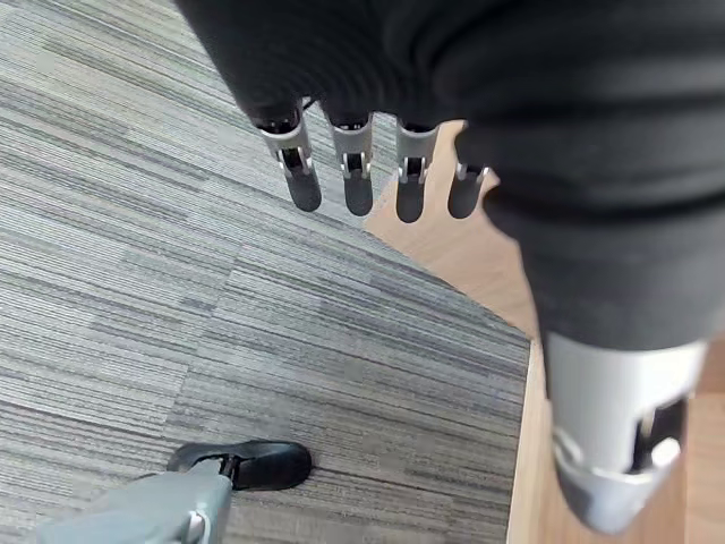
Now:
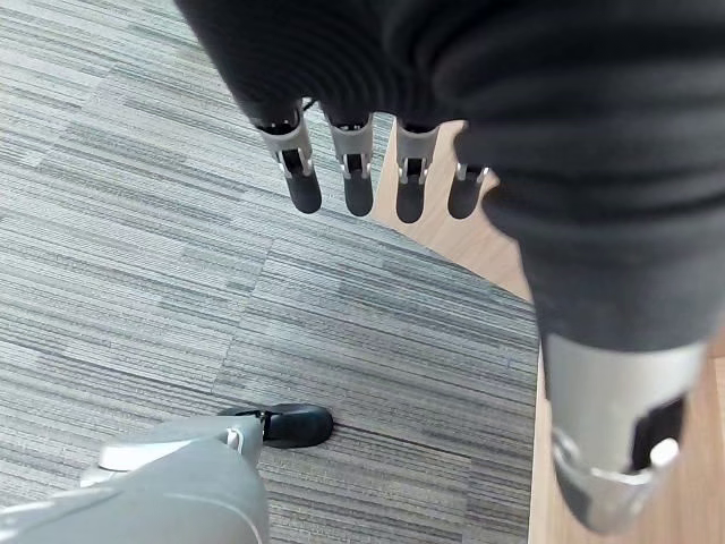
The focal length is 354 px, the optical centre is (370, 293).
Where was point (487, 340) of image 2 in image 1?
[477, 368]
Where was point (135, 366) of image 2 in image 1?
[62, 405]
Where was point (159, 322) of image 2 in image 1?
[91, 348]
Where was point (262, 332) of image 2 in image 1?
[225, 362]
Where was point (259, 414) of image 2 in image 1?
[226, 460]
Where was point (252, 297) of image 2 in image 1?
[213, 318]
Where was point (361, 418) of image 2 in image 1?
[340, 459]
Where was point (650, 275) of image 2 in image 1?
on the gripper
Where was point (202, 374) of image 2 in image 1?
[149, 414]
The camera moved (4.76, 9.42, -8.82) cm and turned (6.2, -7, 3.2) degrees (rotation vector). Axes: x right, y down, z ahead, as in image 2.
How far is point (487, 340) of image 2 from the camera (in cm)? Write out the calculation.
Same point in image 1: (477, 368)
Lens distortion: small
With the camera's turn undone = (477, 368) rotated by (-6.2, 7, -3.2) degrees = (536, 406)
Disparity in y = 406 - 340 = 66 px
Pixels from centre = 406 - 293 = 113 px
Depth = (focal length × move down - pixels from centre × move ahead) / disparity = (354 × 9.42 - 113 × (-8.82)) / 66 = (3334.68 - (-996.66)) / 66 = 4331.34 / 66 = 65.6 cm
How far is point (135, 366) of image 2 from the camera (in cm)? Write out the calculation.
Same point in image 1: (62, 405)
Lens distortion: small
With the camera's turn undone = (62, 405) rotated by (-6.2, 7, -3.2) degrees = (128, 452)
Disparity in y = 452 - 366 = 86 px
Pixels from centre = 452 - 293 = 159 px
Depth = (focal length × move down - pixels from centre × move ahead) / disparity = (354 × 9.42 - 159 × (-8.82)) / 86 = (3334.68 - (-1402.38)) / 86 = 4737.06 / 86 = 55.1 cm
